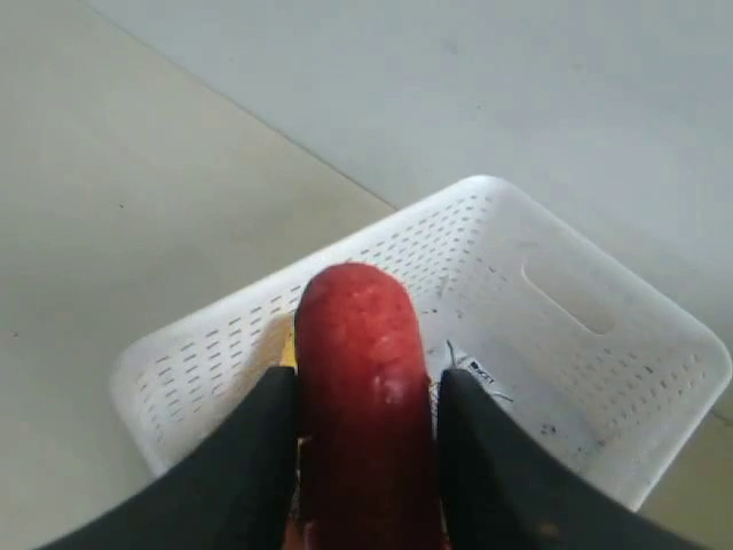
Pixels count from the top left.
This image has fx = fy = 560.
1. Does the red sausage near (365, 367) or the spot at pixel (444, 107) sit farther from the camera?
The spot at pixel (444, 107)
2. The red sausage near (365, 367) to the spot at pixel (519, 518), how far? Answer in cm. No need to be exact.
4 cm
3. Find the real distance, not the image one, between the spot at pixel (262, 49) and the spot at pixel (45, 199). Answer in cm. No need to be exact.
17 cm
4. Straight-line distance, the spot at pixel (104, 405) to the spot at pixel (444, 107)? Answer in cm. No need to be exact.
24 cm
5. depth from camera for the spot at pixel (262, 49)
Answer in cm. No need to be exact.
40 cm
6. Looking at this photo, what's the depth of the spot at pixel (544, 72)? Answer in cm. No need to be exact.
29 cm
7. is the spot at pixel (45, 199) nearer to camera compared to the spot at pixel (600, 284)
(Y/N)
N
